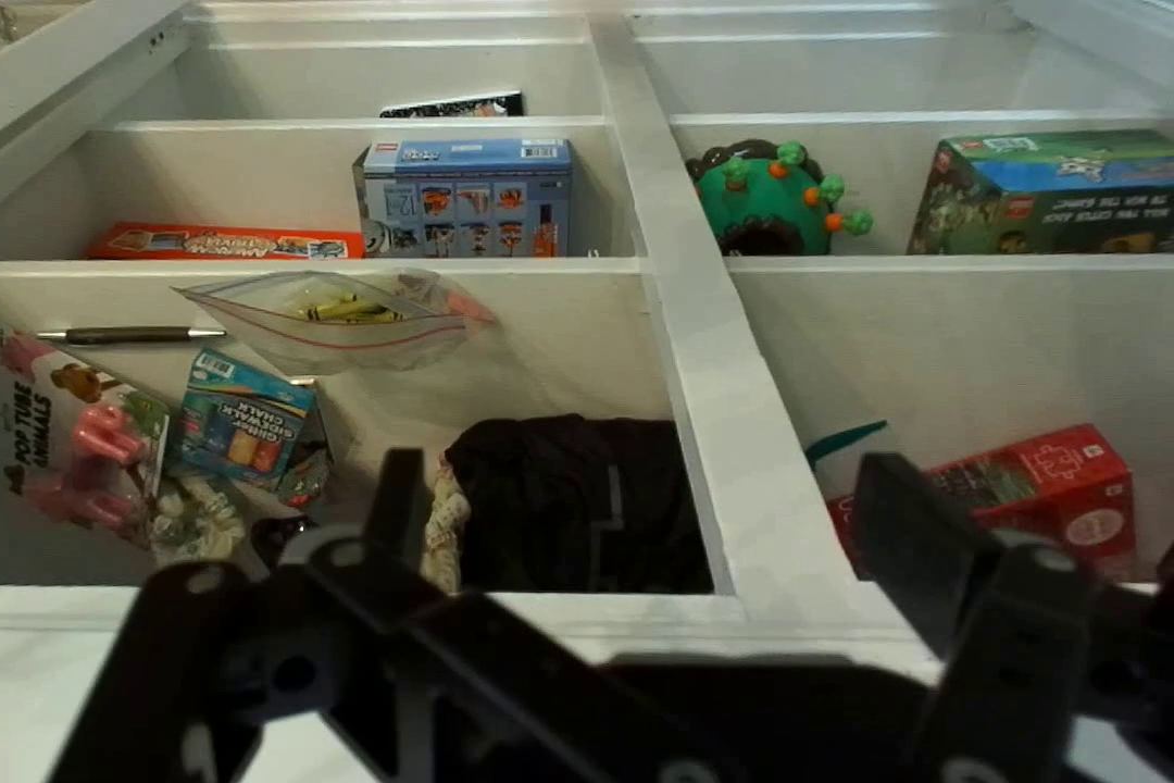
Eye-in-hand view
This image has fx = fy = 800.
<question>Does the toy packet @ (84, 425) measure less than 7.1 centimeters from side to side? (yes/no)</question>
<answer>no</answer>
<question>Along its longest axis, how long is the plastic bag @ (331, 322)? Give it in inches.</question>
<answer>7.6 inches</answer>
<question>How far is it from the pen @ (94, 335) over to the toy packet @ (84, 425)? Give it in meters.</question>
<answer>0.068 meters</answer>
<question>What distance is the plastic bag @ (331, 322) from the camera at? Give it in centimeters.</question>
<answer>55.6 centimeters</answer>
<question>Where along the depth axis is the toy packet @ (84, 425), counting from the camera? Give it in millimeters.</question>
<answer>590 millimeters</answer>
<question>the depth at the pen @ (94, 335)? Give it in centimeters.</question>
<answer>57.6 centimeters</answer>
